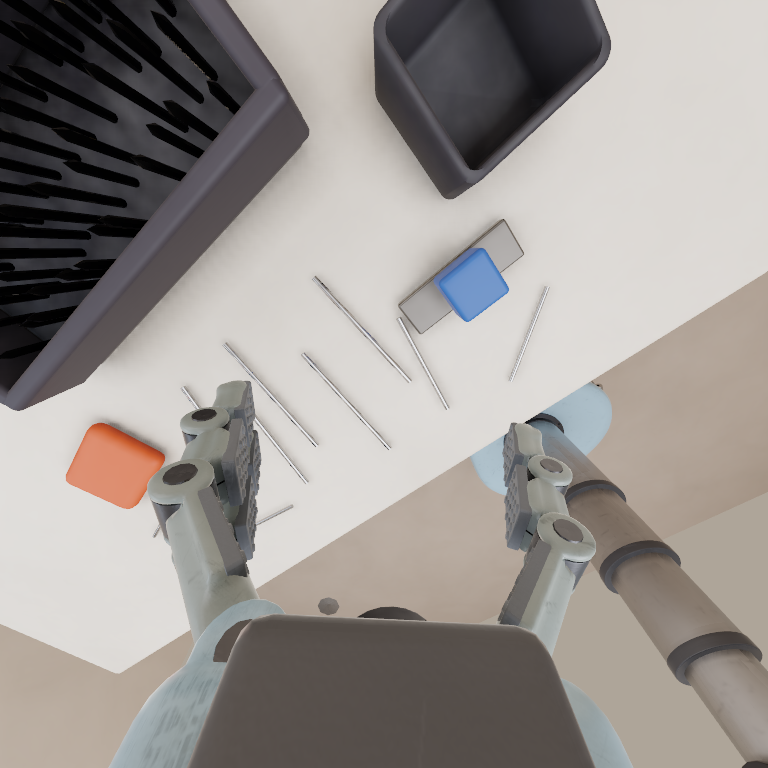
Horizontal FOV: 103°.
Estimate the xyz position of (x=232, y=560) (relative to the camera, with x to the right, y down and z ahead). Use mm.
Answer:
(-30, 35, 60)

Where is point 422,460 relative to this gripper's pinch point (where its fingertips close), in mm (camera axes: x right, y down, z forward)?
(58, 91, 303)

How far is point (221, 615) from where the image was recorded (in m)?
0.051

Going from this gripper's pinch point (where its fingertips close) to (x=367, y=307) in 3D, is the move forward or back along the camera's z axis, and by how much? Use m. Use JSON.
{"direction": "forward", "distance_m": 0.211}

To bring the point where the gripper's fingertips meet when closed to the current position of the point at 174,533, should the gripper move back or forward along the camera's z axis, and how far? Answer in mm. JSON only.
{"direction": "back", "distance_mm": 74}

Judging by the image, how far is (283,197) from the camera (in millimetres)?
310

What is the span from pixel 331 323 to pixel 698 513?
2.135 metres

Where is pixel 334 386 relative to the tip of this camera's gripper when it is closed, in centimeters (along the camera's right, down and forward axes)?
(-6.3, -1.9, 24.6)

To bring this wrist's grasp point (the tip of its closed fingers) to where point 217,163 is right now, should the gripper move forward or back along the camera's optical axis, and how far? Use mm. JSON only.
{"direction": "forward", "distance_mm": 65}

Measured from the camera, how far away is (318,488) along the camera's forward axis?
1.530 feet

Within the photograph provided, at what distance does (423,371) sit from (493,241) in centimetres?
16.5

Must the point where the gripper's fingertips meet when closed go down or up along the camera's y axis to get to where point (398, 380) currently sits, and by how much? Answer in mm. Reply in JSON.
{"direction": "up", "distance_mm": 27}

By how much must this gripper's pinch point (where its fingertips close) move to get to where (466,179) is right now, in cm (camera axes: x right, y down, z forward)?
(6.4, -17.8, 8.6)

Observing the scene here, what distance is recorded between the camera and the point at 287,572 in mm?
1660

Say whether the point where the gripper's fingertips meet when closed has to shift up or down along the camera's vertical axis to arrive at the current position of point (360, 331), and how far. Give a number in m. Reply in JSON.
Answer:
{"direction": "up", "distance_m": 0.085}

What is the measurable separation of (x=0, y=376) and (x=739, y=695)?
0.941 metres

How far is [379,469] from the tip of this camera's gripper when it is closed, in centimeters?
32.7

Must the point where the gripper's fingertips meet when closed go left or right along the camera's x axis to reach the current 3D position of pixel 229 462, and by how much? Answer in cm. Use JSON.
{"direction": "left", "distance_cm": 4.4}

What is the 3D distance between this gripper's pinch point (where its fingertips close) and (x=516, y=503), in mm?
65

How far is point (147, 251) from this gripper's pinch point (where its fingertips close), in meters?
0.236
